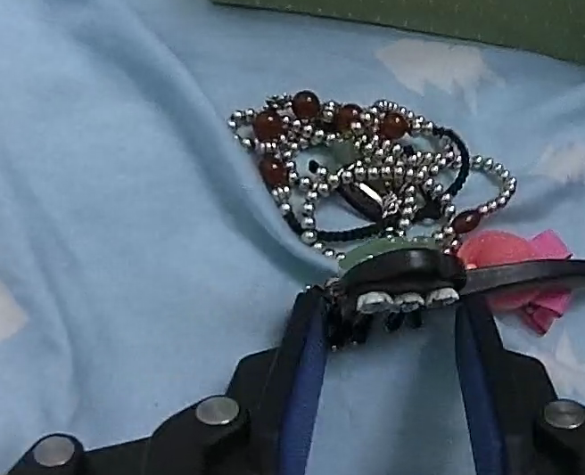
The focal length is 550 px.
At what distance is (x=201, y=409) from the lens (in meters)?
0.083

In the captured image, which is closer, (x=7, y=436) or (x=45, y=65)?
(x=7, y=436)

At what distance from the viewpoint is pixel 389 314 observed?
12.1 centimetres

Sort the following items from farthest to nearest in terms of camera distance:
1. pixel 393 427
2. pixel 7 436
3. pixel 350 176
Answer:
pixel 350 176 > pixel 393 427 > pixel 7 436

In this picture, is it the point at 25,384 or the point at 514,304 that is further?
the point at 514,304

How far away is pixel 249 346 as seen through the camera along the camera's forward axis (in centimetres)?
11.7

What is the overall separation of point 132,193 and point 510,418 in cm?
9.4

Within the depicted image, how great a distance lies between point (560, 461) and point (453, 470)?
0.050 m

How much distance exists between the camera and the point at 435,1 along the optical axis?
0.527 ft

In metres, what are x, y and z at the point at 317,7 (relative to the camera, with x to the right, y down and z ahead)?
(0.006, -0.071, 0.160)

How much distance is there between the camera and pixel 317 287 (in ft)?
0.391

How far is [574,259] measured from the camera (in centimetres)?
13.4

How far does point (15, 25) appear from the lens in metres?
0.135

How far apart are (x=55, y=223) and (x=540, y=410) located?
104mm

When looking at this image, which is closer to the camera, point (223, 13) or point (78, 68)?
point (78, 68)

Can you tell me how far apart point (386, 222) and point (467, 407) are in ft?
0.180

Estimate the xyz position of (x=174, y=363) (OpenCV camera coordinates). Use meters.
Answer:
(-0.025, 0.026, 0.111)

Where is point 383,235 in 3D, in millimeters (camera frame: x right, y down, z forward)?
(23, 0, 136)

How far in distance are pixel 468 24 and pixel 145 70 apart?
109 mm

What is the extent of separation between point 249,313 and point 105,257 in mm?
34

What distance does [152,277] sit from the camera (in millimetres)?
118

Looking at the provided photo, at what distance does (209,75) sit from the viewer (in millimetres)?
145

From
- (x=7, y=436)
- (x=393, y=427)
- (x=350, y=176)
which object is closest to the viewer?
(x=7, y=436)
